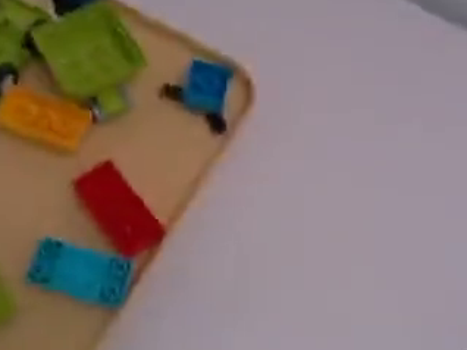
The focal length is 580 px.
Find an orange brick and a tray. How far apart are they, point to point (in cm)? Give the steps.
Orange brick: pixel (43, 119), depth: about 41.5 cm
Tray: pixel (9, 205), depth: about 40.5 cm
Offset across the image: about 6.5 cm
Depth offset = 41.5 - 40.5 = 1.0 cm
Total distance = sqrt(offset across the image^2 + depth offset^2) = sqrt(6.5^2 + 1.0^2) = 6.6 cm
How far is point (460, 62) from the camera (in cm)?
49.7
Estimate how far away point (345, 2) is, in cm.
51.5
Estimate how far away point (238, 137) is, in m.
0.45
